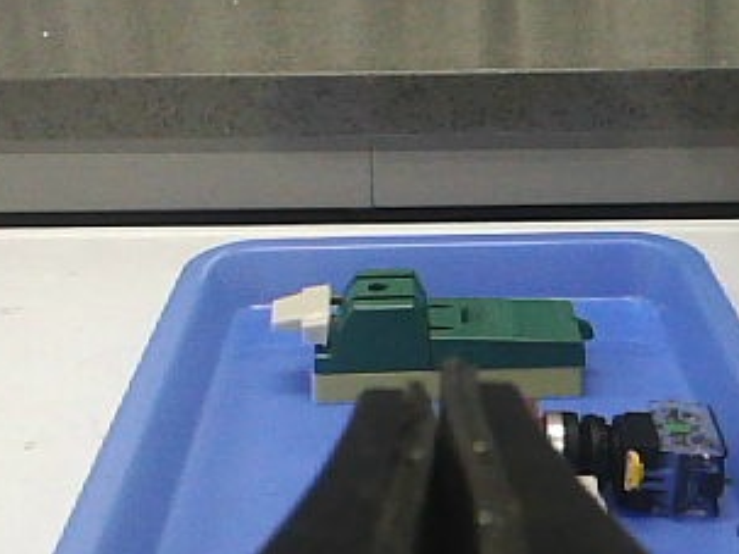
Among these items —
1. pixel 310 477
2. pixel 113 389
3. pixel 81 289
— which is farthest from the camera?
pixel 81 289

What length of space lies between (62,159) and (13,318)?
5.28 inches

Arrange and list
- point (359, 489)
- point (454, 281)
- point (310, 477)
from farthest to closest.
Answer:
1. point (454, 281)
2. point (310, 477)
3. point (359, 489)

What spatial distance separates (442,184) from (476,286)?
125 mm

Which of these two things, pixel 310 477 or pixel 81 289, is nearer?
pixel 310 477

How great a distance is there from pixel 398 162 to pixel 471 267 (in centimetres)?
12.6

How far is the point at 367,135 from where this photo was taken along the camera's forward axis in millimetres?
713

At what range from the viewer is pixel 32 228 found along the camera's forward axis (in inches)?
29.51

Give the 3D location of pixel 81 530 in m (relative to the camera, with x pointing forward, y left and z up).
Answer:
(0.414, 0.095, -0.084)

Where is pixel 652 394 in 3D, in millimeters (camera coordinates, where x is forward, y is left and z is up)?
(529, -125, -52)

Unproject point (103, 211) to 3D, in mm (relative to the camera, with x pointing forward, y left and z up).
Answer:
(748, 164, 41)

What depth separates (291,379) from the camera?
1.818 feet

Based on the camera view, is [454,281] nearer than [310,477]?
No

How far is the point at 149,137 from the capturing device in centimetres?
71.9

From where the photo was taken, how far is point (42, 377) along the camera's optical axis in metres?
0.575

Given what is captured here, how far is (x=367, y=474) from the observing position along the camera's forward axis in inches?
3.86

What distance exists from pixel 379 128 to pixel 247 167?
0.084 metres

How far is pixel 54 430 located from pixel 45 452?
0.057 feet

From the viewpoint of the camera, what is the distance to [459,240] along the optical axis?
621 millimetres

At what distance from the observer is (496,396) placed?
11.2 centimetres

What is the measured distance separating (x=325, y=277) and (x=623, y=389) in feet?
0.556

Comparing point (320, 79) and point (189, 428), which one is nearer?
point (189, 428)

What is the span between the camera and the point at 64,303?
25.49 inches
